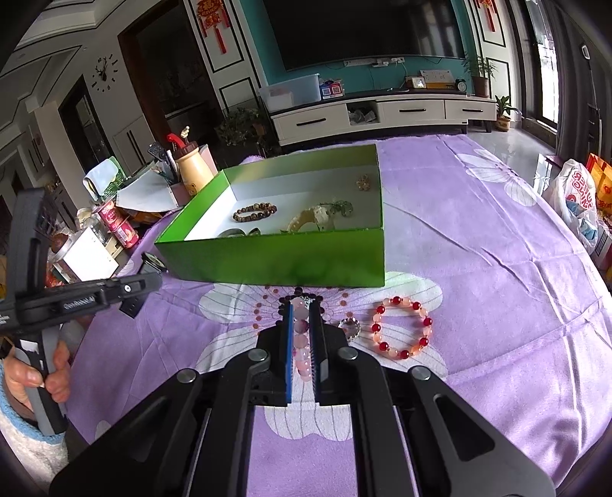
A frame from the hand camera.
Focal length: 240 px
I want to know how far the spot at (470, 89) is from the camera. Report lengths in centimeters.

139.2

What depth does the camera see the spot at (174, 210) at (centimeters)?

51.2

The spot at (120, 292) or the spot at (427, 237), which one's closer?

spot at (120, 292)

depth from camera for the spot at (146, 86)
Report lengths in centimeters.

175.3

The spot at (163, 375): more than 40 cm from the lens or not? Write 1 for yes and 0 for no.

0

